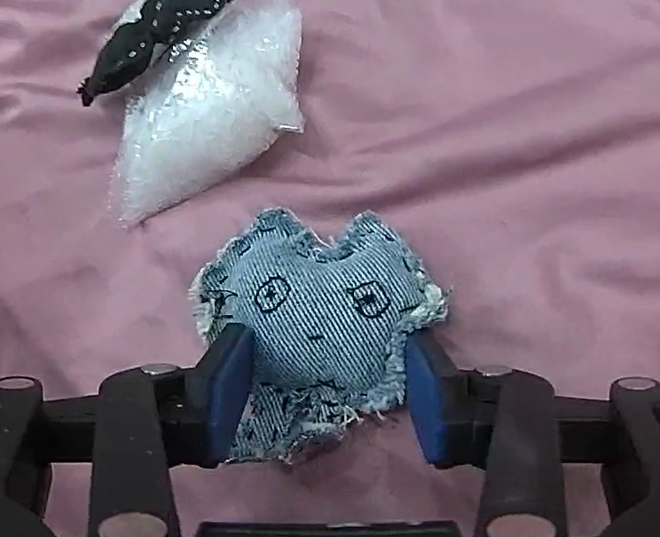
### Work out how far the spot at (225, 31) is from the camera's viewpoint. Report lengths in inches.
approximately 8.1 inches

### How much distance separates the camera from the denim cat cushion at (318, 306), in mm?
approximately 145 millimetres

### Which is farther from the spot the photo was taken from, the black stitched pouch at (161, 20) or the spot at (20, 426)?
the black stitched pouch at (161, 20)

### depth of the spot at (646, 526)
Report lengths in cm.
approximately 5.8 centimetres

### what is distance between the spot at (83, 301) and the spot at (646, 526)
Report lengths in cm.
approximately 19.9 centimetres

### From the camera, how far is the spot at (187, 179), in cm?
approximately 21.1 centimetres

